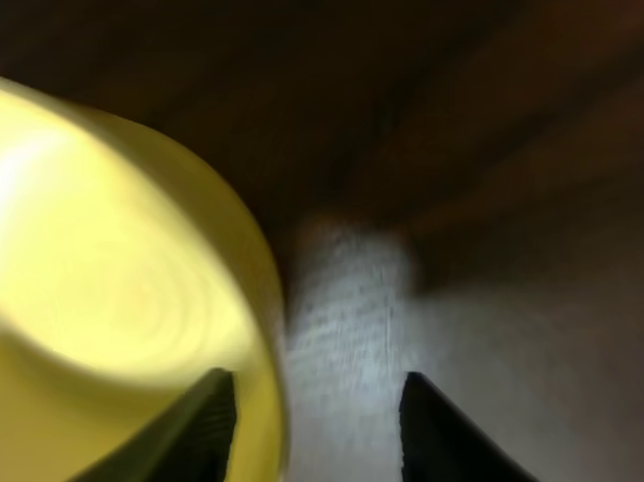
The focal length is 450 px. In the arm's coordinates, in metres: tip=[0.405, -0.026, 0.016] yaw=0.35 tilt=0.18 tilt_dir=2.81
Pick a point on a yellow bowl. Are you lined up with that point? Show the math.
Yellow bowl: pixel (80, 285)
Where the gripper would land: (326, 345)
Gap right in the image ≈ -0.067 m
Gap up in the image ≈ 0.014 m
Image right, in the arm's axes = (cos(yaw), sin(yaw)) = (cos(0.35), sin(0.35)) = (0.939, 0.343)
Image up, in the arm's axes = (-sin(yaw), cos(yaw)) = (-0.343, 0.939)
Move = gap right * image right + gap up * image up = -0.067 * (0.939, 0.343) + 0.014 * (-0.343, 0.939) = (-0.068, -0.010) m
Goal = tip + move = (0.405, -0.026) + (-0.068, -0.010) = (0.337, -0.036) m
Length of the move = sqrt((-0.068)^2 + (-0.010)^2) = 0.069 m
Lined up (within 0.02 m)? 0.069 >= 0.02, so no
